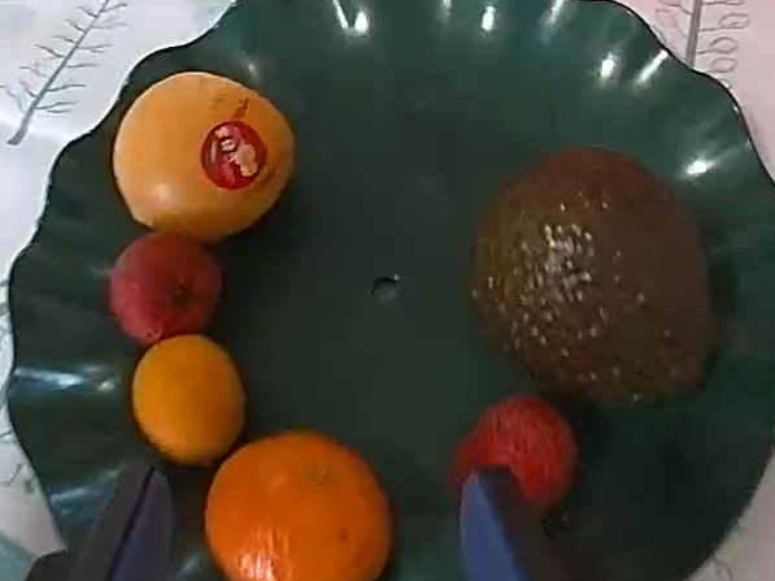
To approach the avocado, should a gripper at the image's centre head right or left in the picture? right
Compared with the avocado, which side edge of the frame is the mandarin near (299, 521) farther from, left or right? right
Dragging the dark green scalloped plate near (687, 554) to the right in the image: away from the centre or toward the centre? away from the centre
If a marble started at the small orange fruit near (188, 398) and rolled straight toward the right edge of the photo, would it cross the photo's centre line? yes
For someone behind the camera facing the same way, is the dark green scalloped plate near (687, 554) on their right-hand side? yes
